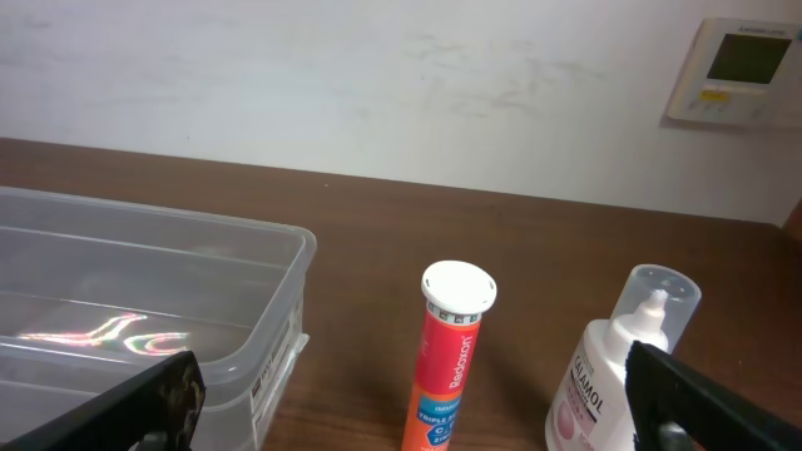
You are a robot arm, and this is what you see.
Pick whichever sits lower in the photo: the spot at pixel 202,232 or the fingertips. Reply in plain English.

In the photo, the fingertips appear lower than the spot at pixel 202,232.

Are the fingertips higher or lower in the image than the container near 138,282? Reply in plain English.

The fingertips are lower in the image.

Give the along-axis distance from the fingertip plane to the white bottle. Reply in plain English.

0.084 m ahead.

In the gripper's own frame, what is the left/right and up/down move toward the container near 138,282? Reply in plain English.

Go 0.207 m left and 0.104 m down.

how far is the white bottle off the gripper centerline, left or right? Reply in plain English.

0.104 m right, roughly.

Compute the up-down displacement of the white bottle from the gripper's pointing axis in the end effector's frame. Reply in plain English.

0.116 m down relative to the gripper axis.

